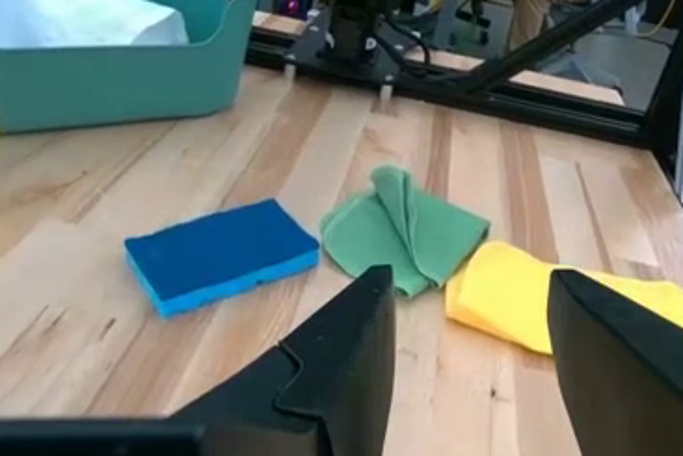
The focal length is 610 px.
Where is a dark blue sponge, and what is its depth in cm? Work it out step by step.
Pixel: (244, 246)
Opposite edges: (140, 280), (304, 232)
Span in the image = sqrt((304 - 140)^2 + (280 - 232)^2) = 171 px
True span: about 11.0 cm
Distance = focal length * true span / span in the image = 610 * 11.0 / 171 = 39.2 cm
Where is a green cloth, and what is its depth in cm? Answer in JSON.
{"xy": [393, 228], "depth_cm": 46.8}
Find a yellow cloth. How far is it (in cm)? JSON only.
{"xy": [497, 293], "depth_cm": 42.6}
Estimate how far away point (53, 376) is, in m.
0.313
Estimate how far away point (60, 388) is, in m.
0.309
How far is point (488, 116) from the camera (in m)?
0.729
